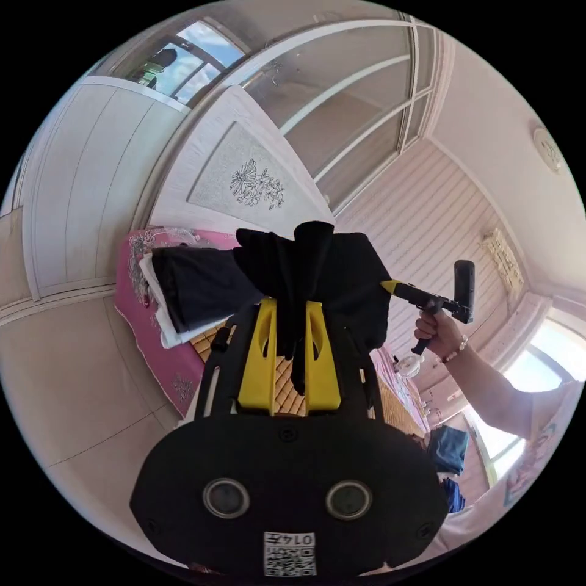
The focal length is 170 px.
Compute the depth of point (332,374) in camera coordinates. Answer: 0.071 metres.
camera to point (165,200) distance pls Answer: 0.360 metres.
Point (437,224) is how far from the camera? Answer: 1.423 metres.
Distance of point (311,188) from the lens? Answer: 0.945 metres.
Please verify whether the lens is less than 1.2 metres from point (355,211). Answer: Nope.
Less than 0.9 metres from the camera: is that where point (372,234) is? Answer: Nope.
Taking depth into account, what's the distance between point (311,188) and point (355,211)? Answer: 1.015 metres.
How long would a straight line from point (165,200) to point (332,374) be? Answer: 0.576 metres.
